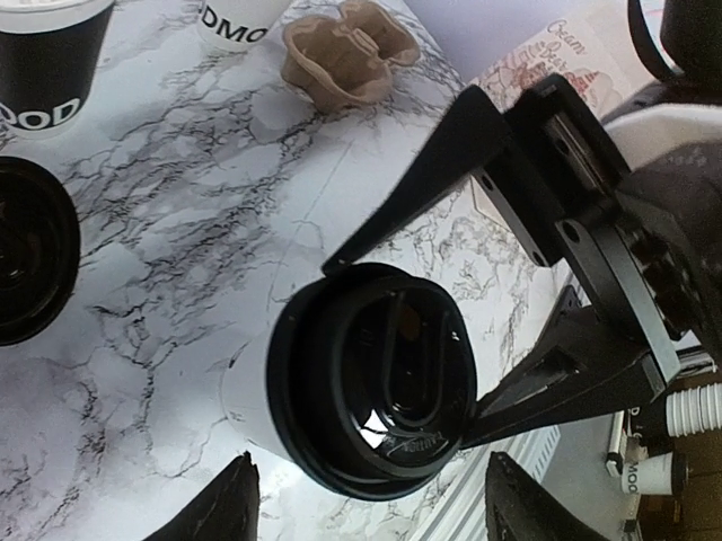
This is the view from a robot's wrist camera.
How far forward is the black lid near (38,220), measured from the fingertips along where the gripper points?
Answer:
The black lid near (38,220) is 7.5 cm ahead.
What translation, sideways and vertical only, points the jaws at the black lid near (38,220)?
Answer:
Translate 16.4 cm left and 5.5 cm up.
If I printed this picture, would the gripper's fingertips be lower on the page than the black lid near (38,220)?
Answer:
Yes.
